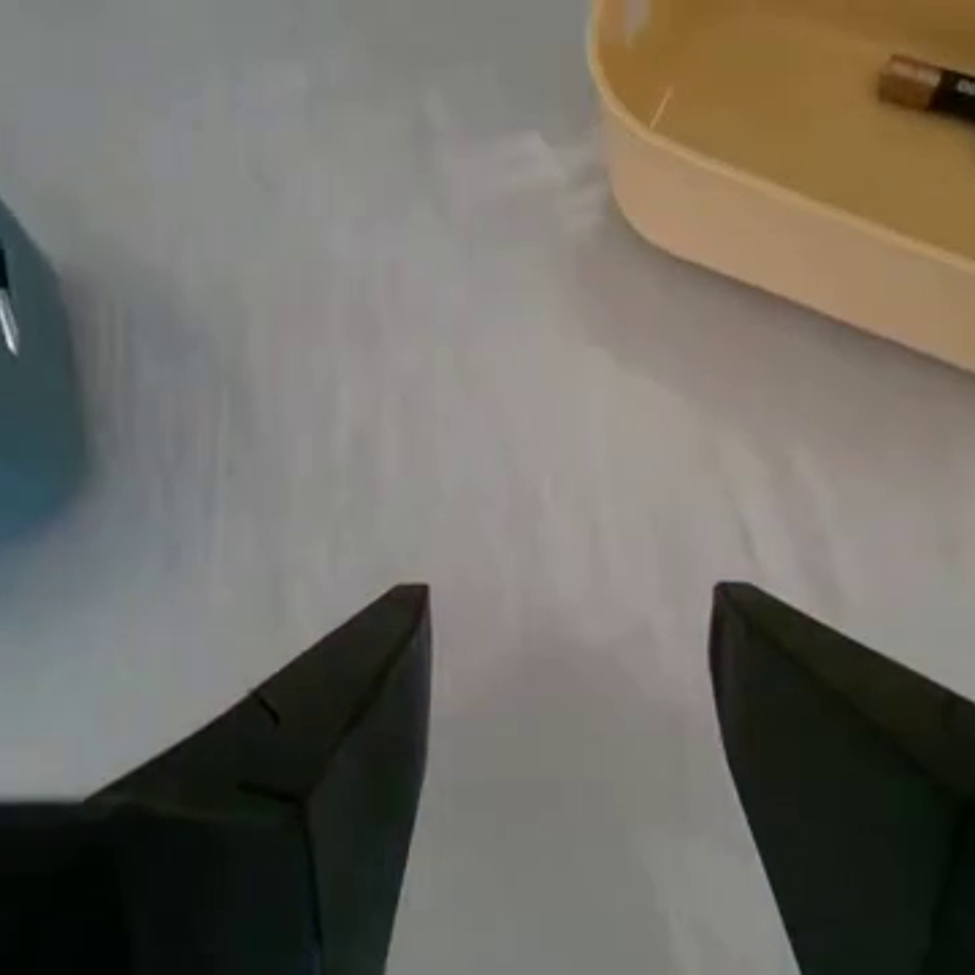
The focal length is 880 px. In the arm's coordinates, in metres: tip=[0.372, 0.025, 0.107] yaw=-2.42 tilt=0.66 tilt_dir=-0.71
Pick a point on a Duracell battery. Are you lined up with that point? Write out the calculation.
Duracell battery: at (919, 85)
Spot straight below the gripper: (586, 692)
Error right in the image ≈ 0.093 m
Error up in the image ≈ 0.156 m
Image right, in the arm's axes = (cos(yaw), sin(yaw)) = (cos(-2.42), sin(-2.42)) = (-0.751, -0.661)
Image up, in the arm's axes = (-sin(yaw), cos(yaw)) = (0.661, -0.751)
Move = error right × image right + error up × image up = 0.093 × (-0.751, -0.661) + 0.156 × (0.661, -0.751) = (0.033, -0.179) m
Goal = tip + move = (0.372, 0.025) + (0.033, -0.179) = (0.405, -0.154) m
Length of the move = √(0.033² + (-0.179)²) = 0.182 m
Lined up (within 0.02 m)? 0.182 ≥ 0.02, so no
